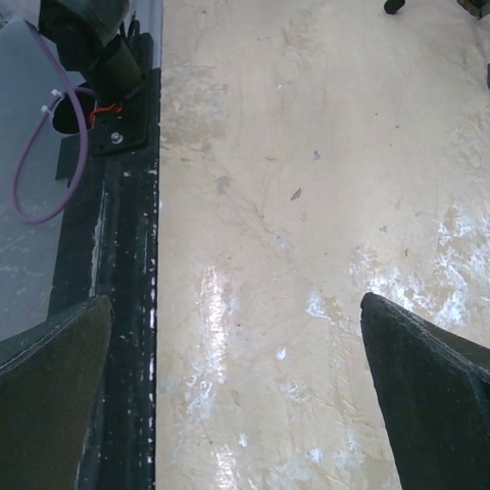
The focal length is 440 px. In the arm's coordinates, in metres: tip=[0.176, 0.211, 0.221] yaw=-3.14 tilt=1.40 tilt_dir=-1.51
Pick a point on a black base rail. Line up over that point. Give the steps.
Black base rail: at (128, 204)
Where the gripper would land: (314, 439)
Gap right in the image: about -0.172 m
Gap up in the image: about 0.237 m
Image right, in the arm's axes = (cos(yaw), sin(yaw)) = (cos(-3.14), sin(-3.14)) = (-1.000, -0.002)
Image up, in the arm's axes = (-sin(yaw), cos(yaw)) = (0.002, -1.000)
Move = gap right * image right + gap up * image up = -0.172 * (-1.000, -0.002) + 0.237 * (0.002, -1.000) = (0.172, -0.237) m
Goal = tip + move = (0.176, 0.211) + (0.172, -0.237) = (0.348, -0.026) m
Distance to move = sqrt(0.172^2 + (-0.237)^2) = 0.293 m
Lined up to begin with (within 0.02 m)? 0.293 >= 0.02, so no
